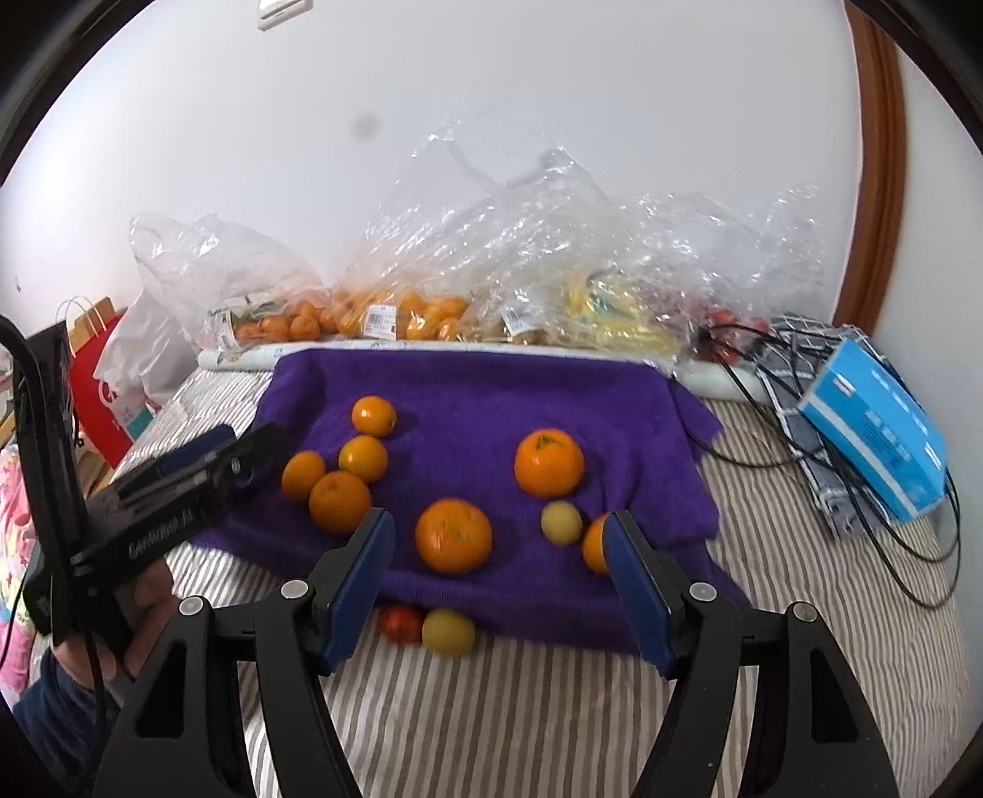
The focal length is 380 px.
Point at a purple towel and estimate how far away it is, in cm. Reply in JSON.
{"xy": [480, 393], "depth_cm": 32.4}
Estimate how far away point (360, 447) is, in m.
0.246
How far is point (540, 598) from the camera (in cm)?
16.0
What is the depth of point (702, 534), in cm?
17.2
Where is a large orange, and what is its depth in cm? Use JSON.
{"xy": [453, 536], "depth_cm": 19.2}
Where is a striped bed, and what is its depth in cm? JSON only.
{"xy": [553, 706], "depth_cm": 14.7}
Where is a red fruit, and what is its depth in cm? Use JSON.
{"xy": [400, 623], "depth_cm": 16.8}
